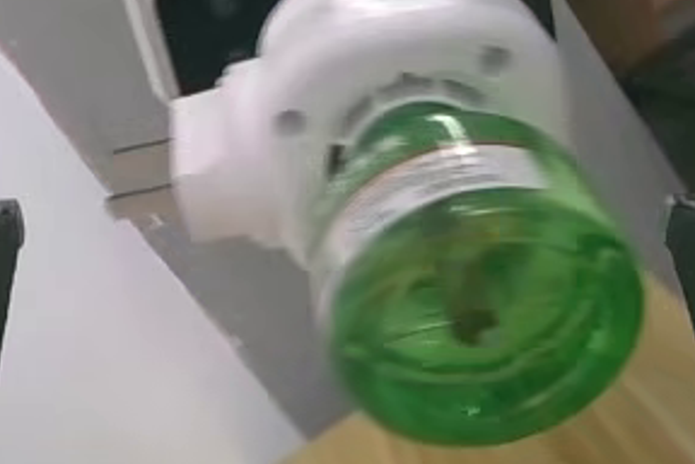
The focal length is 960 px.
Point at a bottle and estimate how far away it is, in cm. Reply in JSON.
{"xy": [486, 361], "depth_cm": 14.2}
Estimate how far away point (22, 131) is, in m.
0.70
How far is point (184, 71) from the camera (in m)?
0.27
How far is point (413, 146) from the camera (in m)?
0.15
